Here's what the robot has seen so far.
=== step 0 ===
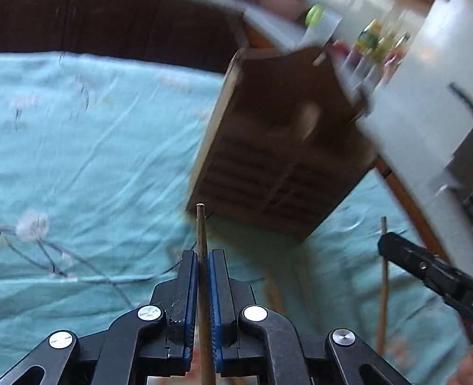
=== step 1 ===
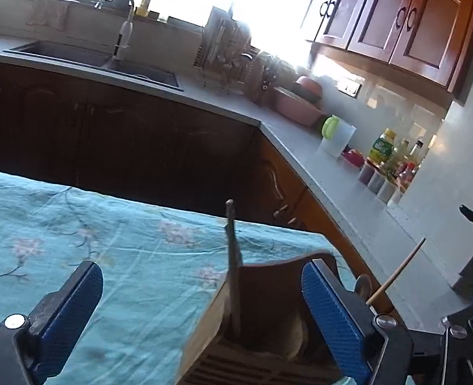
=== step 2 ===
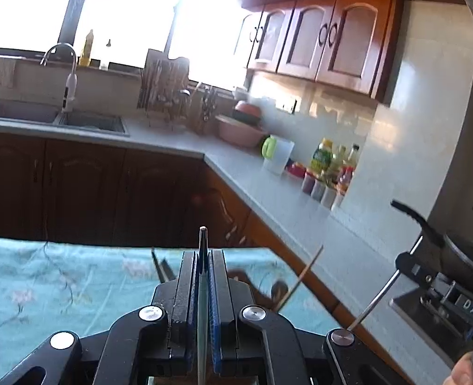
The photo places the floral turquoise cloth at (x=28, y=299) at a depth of thirty-five centimetres.
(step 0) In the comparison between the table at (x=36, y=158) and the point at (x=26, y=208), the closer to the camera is the point at (x=26, y=208).
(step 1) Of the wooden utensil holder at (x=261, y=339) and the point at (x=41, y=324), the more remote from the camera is the wooden utensil holder at (x=261, y=339).
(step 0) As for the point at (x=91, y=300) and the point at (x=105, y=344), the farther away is the point at (x=91, y=300).
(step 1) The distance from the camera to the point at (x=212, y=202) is one hundred thirty-five centimetres.
